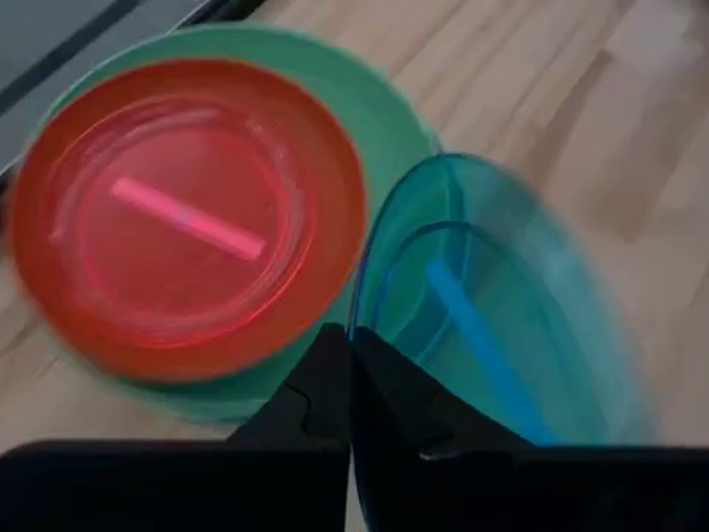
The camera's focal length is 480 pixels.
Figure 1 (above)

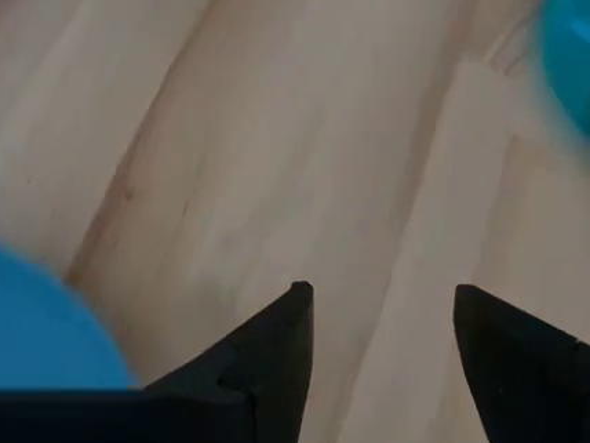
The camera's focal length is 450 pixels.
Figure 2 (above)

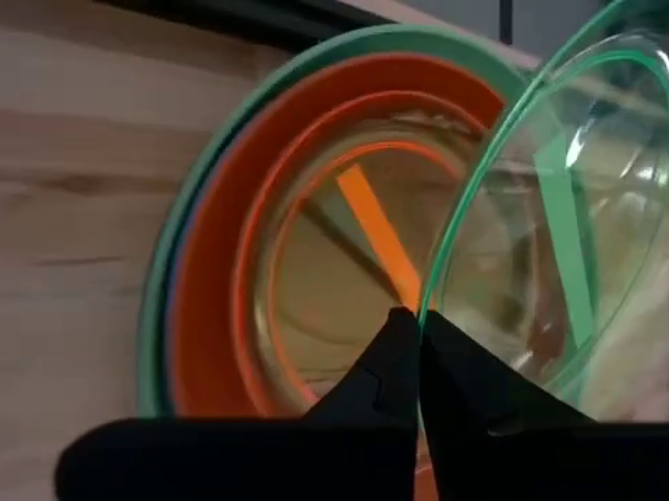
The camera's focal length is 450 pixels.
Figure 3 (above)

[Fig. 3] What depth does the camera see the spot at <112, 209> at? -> about 15.7 cm
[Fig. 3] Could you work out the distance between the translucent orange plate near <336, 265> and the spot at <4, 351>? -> about 11.2 cm
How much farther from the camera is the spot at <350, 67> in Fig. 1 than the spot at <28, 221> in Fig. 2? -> 11.3 cm
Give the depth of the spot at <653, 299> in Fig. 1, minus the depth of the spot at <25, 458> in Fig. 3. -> 16.7 cm
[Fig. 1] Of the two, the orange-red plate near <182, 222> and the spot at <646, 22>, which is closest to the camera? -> the orange-red plate near <182, 222>
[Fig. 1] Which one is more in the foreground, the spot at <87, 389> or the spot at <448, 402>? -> the spot at <448, 402>
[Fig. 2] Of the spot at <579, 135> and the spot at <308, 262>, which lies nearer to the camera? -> the spot at <308, 262>
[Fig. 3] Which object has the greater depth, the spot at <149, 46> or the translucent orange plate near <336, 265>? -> the translucent orange plate near <336, 265>
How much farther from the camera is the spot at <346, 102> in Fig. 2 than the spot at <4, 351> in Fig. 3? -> 8.4 cm
